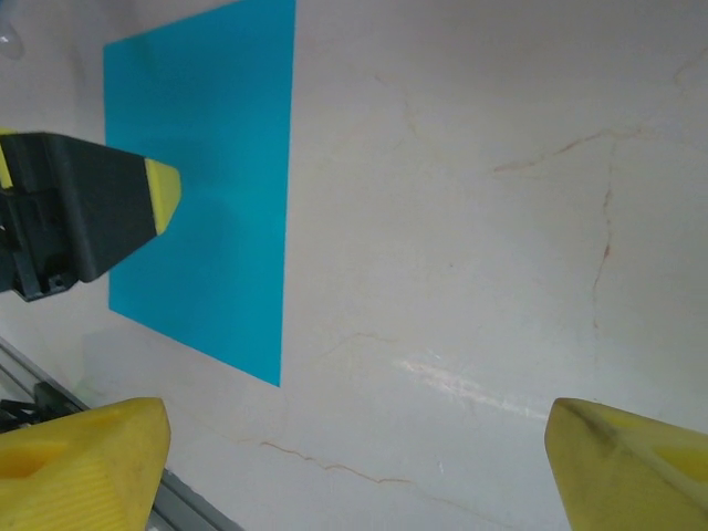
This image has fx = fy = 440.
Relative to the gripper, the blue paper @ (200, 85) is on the left.
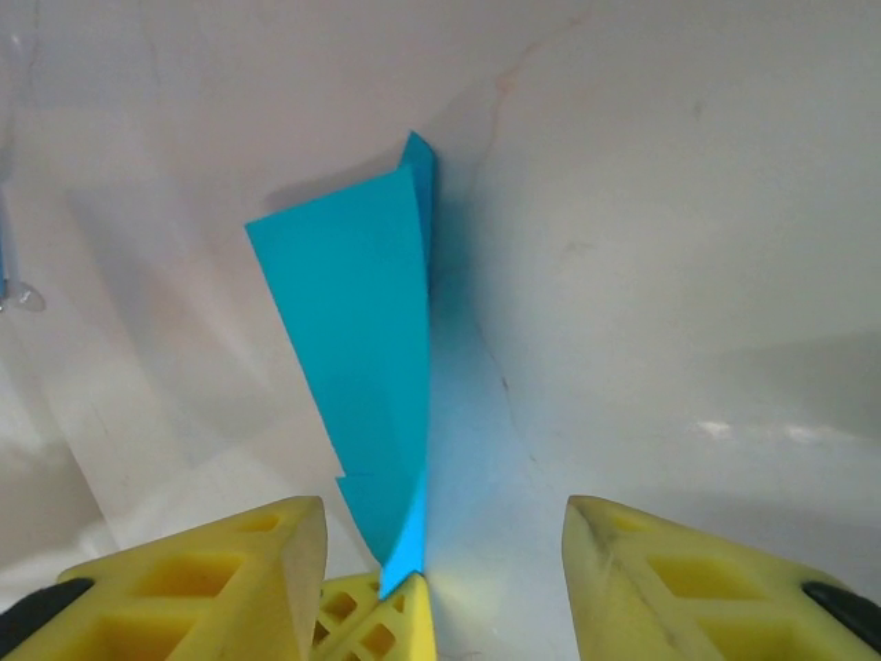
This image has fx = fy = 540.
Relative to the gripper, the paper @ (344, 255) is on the left.
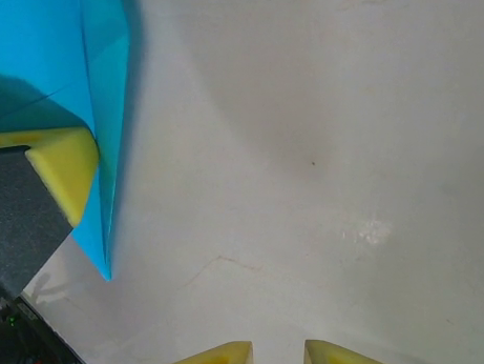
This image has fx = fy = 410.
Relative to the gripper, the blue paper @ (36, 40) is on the left.
